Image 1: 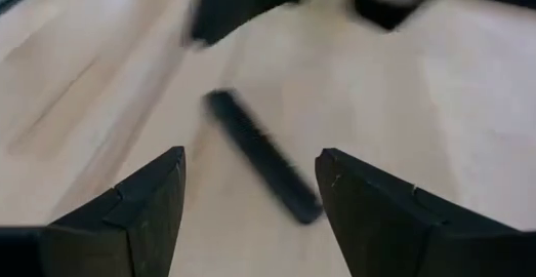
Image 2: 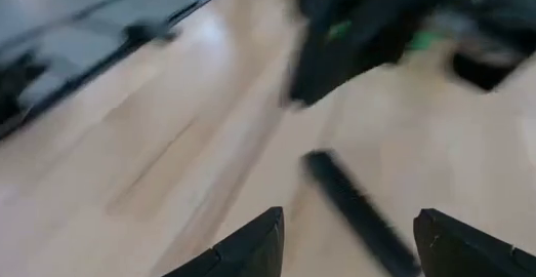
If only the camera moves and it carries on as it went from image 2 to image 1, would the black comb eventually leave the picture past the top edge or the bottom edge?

the top edge

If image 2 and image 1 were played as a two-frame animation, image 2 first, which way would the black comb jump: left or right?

left

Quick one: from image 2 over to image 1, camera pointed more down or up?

down

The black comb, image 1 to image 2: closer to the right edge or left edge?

right edge

